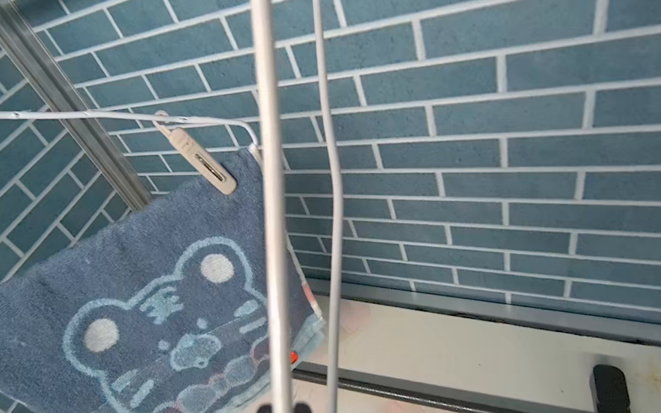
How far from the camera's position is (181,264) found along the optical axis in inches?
12.08

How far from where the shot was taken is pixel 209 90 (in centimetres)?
47.4

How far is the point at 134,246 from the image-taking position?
0.282 metres

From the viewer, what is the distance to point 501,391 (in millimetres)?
510

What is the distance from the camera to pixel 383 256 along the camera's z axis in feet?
1.964

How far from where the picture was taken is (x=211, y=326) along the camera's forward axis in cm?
34.0

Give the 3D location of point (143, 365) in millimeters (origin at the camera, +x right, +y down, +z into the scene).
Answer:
(-158, 125, 326)

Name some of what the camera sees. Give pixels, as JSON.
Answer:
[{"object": "white hanger", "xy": [259, 65]}]

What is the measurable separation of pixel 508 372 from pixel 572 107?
0.987 feet

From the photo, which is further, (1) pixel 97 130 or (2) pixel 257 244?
(1) pixel 97 130

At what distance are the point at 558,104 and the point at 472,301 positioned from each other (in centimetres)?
29.9

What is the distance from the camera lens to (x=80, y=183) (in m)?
0.576

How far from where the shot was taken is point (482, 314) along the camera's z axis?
58.1cm

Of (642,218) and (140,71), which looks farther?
(140,71)

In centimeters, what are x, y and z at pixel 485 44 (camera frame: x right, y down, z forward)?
(12.8, -12.9, 35.9)

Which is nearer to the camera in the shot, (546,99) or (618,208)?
(546,99)

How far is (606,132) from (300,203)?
34.3 cm

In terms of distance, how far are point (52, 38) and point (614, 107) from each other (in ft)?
2.045
